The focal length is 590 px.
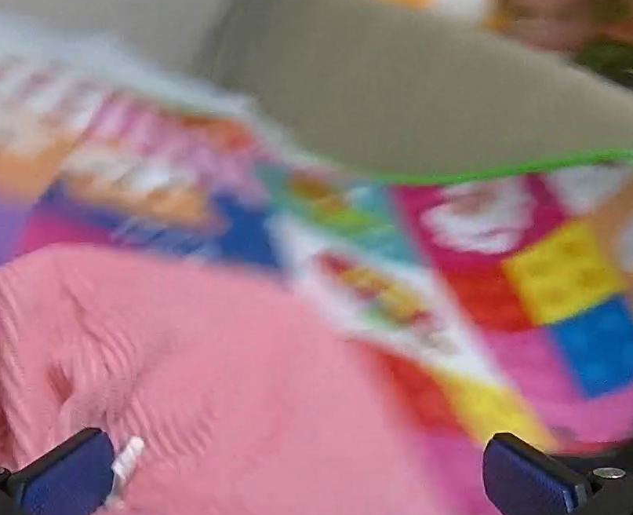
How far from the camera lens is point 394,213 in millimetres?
728

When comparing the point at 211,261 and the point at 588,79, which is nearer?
the point at 211,261

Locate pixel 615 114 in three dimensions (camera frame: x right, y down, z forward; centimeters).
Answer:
(35.3, -17.3, 61.6)

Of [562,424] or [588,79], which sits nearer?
[562,424]

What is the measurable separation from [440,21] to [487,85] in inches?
7.12

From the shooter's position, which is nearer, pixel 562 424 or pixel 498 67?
pixel 562 424

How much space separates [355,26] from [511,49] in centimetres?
35.4

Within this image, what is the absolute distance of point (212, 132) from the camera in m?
0.75

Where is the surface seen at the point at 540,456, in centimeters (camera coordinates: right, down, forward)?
(5.0, 4.3, 11.7)

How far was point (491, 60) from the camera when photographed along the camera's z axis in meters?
0.77

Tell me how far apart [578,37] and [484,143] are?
64.0cm

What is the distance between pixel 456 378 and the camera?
425 millimetres

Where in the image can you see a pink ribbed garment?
[216,390]

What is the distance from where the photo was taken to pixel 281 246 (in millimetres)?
493

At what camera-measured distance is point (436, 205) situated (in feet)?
2.38

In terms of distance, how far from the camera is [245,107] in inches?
41.59

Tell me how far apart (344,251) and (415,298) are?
3.27 inches

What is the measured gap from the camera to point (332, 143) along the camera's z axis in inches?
37.45
